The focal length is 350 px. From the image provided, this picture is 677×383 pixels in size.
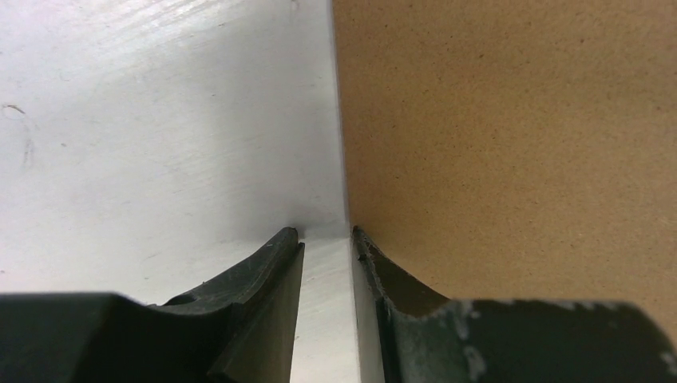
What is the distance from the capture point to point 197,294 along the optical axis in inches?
3.05

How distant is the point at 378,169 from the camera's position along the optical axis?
0.136 m

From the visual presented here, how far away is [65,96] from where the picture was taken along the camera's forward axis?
0.106m

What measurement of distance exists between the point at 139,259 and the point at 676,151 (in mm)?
242

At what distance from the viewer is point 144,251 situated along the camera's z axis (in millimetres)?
142

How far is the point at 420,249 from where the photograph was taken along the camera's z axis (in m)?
0.162

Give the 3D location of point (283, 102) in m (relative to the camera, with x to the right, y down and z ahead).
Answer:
(-0.018, -0.032, 0.117)

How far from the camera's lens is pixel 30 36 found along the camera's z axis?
9.6 cm

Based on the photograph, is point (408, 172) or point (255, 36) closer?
point (255, 36)

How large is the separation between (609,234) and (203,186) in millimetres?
195

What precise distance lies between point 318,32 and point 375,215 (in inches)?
2.99

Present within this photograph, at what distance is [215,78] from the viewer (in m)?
0.110

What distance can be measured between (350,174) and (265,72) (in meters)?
0.049

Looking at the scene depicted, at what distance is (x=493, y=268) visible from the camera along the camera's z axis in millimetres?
174

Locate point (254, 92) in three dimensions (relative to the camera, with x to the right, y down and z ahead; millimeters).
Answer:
(-27, -34, 114)

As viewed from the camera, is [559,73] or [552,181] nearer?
[559,73]

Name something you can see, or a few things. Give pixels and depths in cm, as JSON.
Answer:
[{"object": "board", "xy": [511, 144], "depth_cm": 13.9}]
